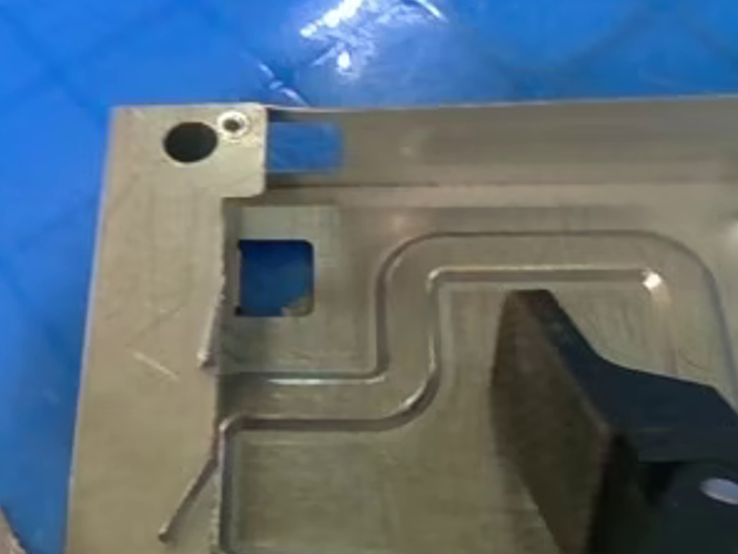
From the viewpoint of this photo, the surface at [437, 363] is 19.2 cm away.
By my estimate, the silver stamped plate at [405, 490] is 18.0 cm from the camera.
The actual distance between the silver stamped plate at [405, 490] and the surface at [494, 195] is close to 6.1 cm.
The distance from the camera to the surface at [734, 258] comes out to 20.7 cm.
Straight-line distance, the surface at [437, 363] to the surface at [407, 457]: 1.8 cm.
